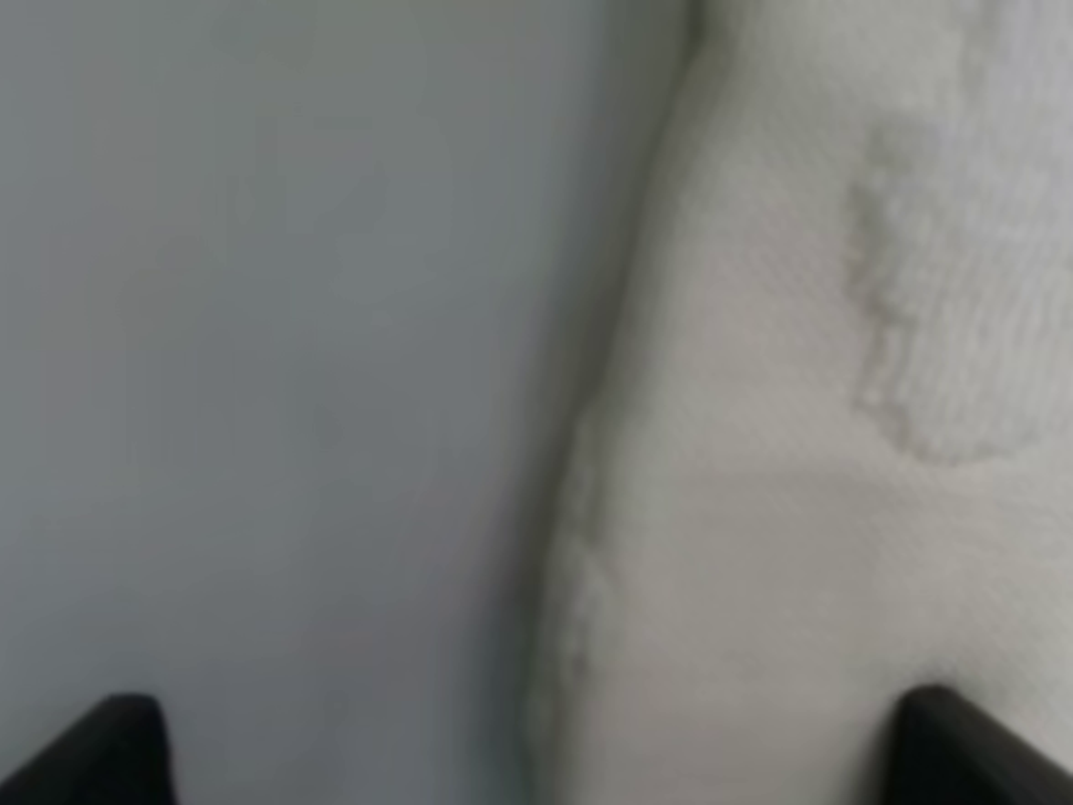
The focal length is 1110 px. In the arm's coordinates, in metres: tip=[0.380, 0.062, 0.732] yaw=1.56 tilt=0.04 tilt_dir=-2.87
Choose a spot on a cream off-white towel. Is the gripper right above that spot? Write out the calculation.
Cream off-white towel: at (820, 510)
Going straight down, the gripper lands at: (516, 716)
Offset right in the picture ≈ 0.029 m
Offset up in the picture ≈ 0.026 m
Picture right, in the arm's axes = (cos(yaw), sin(yaw)) = (cos(1.56), sin(1.56)) = (0.011, 1.000)
Picture up, in the arm's axes = (-sin(yaw), cos(yaw)) = (-1.000, 0.011)
Move = offset right × picture right + offset up × picture up = 0.029 × (0.011, 1.000) + 0.026 × (-1.000, 0.011) = (-0.026, 0.029) m
New position = tip + move = (0.380, 0.062) + (-0.026, 0.029) = (0.354, 0.091) m
Length of the move = √((-0.026)² + 0.029²) = 0.039 m
Lined up (within 0.02 m)? 0.039 ≥ 0.02, so no
